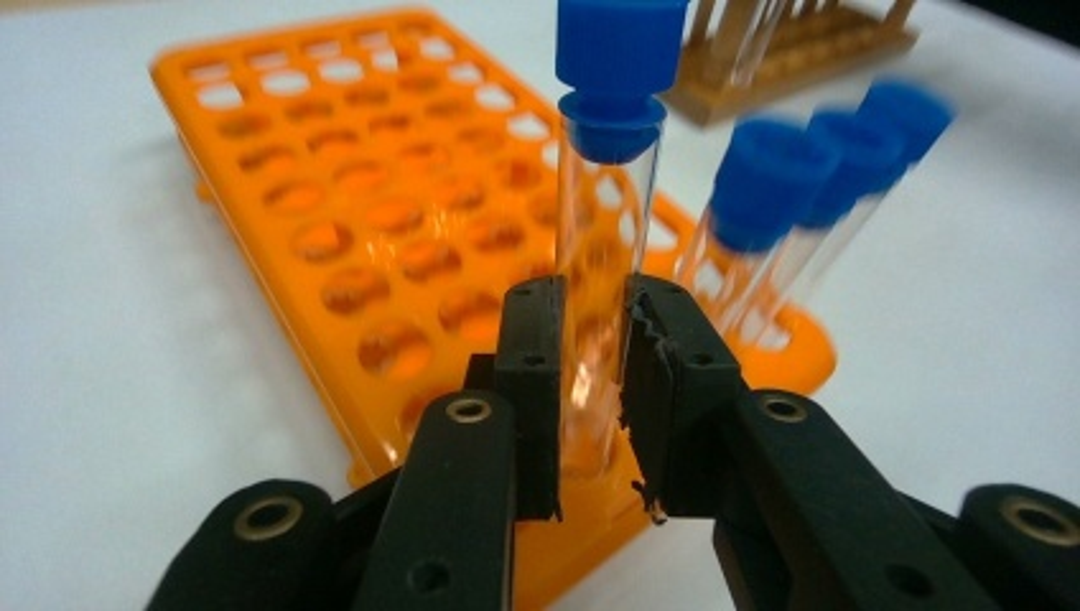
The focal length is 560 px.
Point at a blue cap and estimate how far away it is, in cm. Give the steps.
Position in the image: (778, 166)
Endpoints: (725, 246), (798, 126)
Size in the image = sqrt((798 - 725)**2 + (246 - 126)**2) = 140 px
Real size ~ 2.2 cm
Distance from the camera = focal length * real size / size in the image = 560 * 2.2 / 140 = 8.8 cm
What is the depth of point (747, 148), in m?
0.083
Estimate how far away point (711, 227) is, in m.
0.096
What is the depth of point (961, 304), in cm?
24.6
